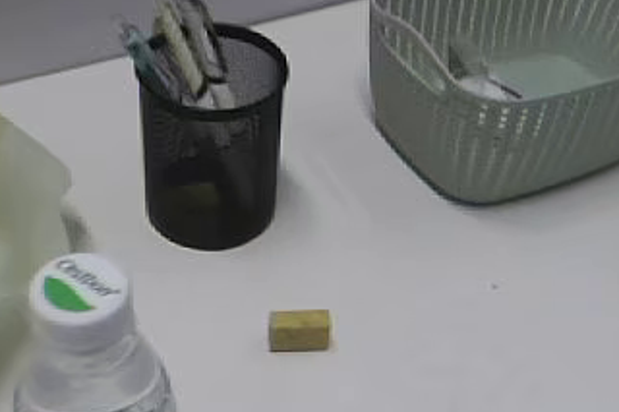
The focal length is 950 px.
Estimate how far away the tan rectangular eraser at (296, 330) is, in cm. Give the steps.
Physical size ≈ 3.1 cm
Edge pixels: (269, 330), (329, 330)
Apparent size = 329 - 269 = 60 px
Depth = focal length × physical size / apparent size = 950 × 3.1 / 60 = 49.1 cm
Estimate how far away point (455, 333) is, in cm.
51.9
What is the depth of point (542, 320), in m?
0.53
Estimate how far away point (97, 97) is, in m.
0.64
